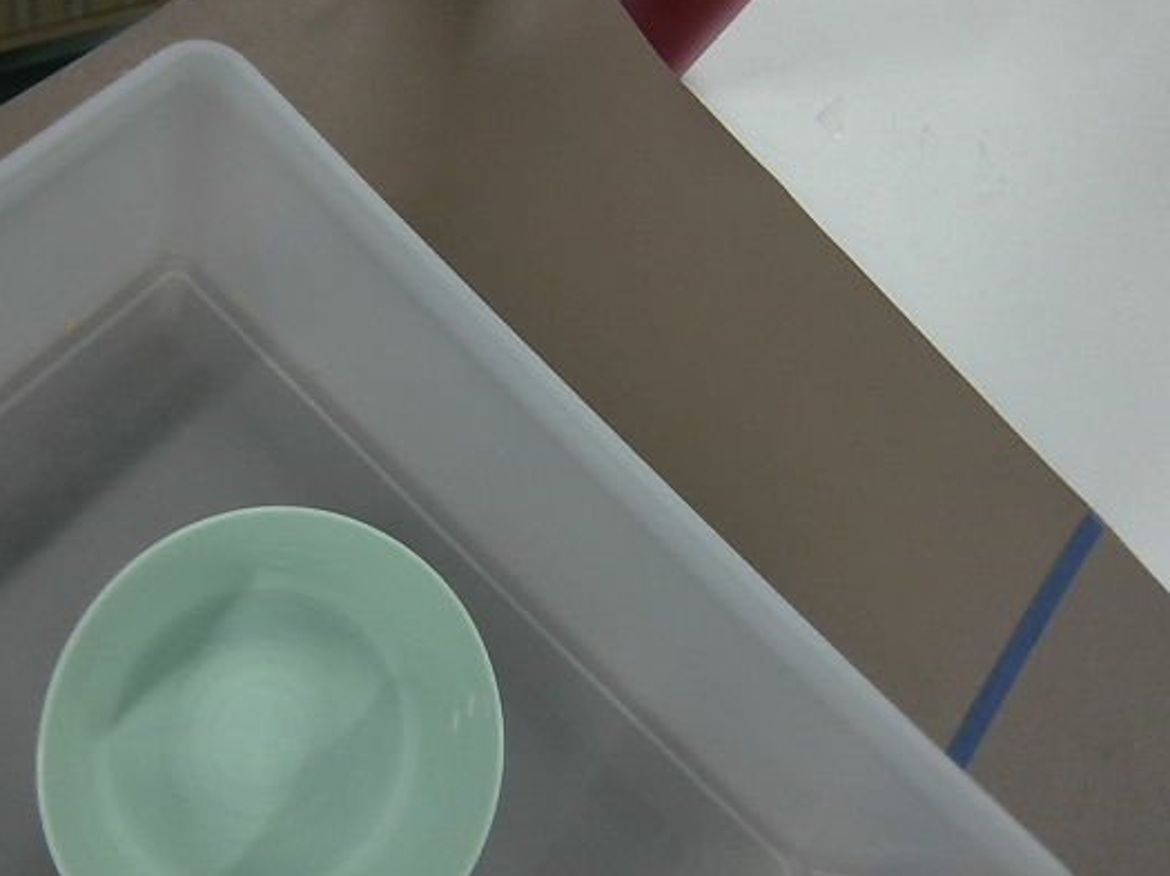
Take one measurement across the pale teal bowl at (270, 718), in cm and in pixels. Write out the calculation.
Actual size ≈ 11.9 cm
Edge pixels: (45, 711), (500, 711)
Apparent size = 500 - 45 = 455 px
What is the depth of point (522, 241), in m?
0.394
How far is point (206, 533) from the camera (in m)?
0.281
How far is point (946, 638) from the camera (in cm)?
39.7
